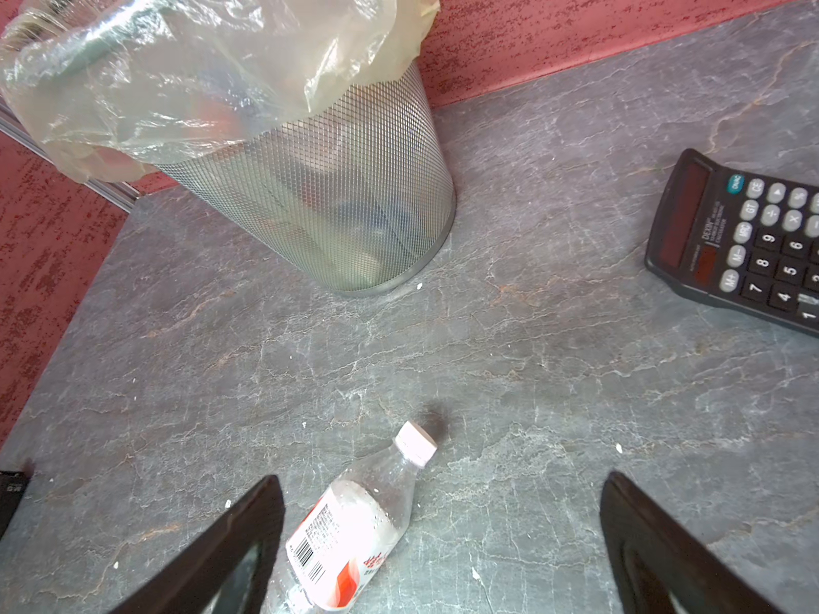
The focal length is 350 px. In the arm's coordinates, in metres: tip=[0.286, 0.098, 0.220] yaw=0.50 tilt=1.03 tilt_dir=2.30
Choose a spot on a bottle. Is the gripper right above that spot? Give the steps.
Bottle: pixel (345, 538)
Spot straight below the gripper: (530, 504)
Error right in the picture ~ -0.121 m
Error up in the picture ~ -0.018 m
Picture right, in the arm's axes = (cos(yaw), sin(yaw)) = (cos(0.50), sin(0.50)) = (0.878, 0.479)
Picture up, in the arm's axes = (-sin(yaw), cos(yaw)) = (-0.479, 0.878)
Move = error right * picture right + error up * picture up = -0.121 * (0.878, 0.479) + (-0.018) * (-0.479, 0.878) = (-0.098, -0.074) m
Goal = tip + move = (0.286, 0.098) + (-0.098, -0.074) = (0.188, 0.024) m
Length of the move = sqrt((-0.098)**2 + (-0.074)**2) = 0.123 m
Lined up (within 0.02 m)? 0.123 >= 0.02, so no
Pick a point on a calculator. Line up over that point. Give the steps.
Calculator: pixel (765, 246)
Spot straight below the gripper: (530, 504)
Error right in the picture ~ 0.202 m
Error up in the picture ~ 0.160 m
Picture right, in the arm's axes = (cos(yaw), sin(yaw)) = (cos(0.50), sin(0.50)) = (0.878, 0.479)
Picture up, in the arm's axes = (-sin(yaw), cos(yaw)) = (-0.479, 0.878)
Move = error right * picture right + error up * picture up = 0.202 * (0.878, 0.479) + 0.160 * (-0.479, 0.878) = (0.101, 0.237) m
Goal = tip + move = (0.286, 0.098) + (0.101, 0.237) = (0.387, 0.335) m
Length of the move = sqrt(0.101**2 + 0.237**2) = 0.258 m
Lined up already (within 0.02 m)? 0.258 >= 0.02, so no
